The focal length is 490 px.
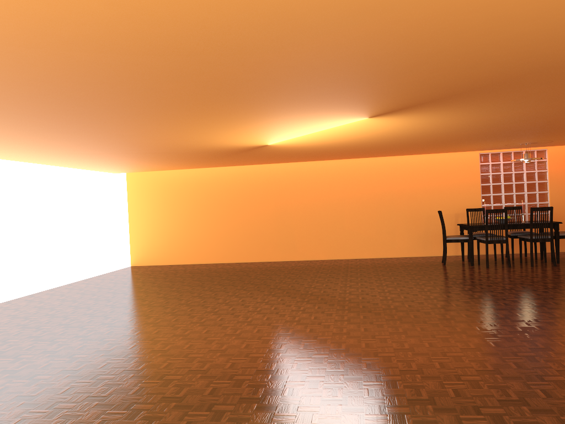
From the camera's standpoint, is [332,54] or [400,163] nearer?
[332,54]

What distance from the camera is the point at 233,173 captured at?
29.1 ft

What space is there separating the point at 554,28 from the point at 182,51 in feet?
5.53

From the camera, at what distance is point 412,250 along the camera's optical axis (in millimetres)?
8432

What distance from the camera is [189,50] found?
226 cm

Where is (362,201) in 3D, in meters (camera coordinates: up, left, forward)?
(0.19, -1.40, 8.54)

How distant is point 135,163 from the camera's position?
23.4ft

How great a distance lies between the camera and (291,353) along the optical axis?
3.25 metres

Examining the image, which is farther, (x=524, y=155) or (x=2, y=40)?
(x=524, y=155)

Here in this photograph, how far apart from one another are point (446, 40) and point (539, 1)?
1.52ft

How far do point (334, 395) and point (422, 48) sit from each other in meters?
1.79

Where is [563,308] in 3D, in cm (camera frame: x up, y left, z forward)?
(-81, -236, 412)

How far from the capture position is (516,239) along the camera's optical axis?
818 centimetres

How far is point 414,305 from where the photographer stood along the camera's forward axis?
4536 mm

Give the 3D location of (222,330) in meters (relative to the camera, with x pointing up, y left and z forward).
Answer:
(-0.96, 0.49, 3.94)

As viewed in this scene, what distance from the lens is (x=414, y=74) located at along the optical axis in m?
2.89

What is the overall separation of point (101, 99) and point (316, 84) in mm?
1370

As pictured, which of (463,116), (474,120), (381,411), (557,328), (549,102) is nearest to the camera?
(381,411)

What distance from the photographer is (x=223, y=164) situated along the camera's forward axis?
7.98 metres

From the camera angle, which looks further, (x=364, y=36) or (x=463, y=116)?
(x=463, y=116)

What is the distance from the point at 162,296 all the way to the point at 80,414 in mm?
3331

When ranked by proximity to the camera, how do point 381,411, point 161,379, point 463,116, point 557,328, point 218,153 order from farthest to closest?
point 218,153 → point 463,116 → point 557,328 → point 161,379 → point 381,411

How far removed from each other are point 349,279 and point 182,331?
284 cm
